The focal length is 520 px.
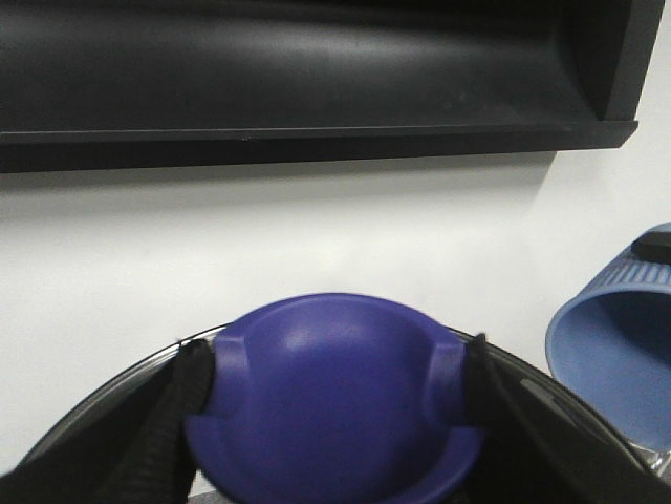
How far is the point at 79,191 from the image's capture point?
346 mm

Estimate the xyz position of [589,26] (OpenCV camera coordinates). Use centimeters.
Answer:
(19.8, -16.0, 40.8)

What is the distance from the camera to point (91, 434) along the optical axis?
0.073m

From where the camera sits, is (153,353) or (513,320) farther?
(513,320)

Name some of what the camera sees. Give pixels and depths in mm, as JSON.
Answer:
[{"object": "lid knob", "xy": [332, 399], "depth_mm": 114}]

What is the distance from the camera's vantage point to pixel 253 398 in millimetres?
110

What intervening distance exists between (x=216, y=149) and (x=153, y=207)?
0.306ft

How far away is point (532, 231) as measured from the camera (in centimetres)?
50.9

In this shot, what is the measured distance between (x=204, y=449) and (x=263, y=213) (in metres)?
0.316

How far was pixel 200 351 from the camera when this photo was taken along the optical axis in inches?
4.08

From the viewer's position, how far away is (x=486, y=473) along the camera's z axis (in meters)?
0.097

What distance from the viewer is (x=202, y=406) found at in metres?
0.105

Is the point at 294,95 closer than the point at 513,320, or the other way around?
the point at 294,95

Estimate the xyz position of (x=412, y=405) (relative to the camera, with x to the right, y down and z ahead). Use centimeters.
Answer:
(1.6, 3.7, 11.0)

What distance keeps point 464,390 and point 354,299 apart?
34 mm

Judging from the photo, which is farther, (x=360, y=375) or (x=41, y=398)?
(x=41, y=398)

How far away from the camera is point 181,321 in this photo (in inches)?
15.82

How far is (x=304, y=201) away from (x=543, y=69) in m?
0.218
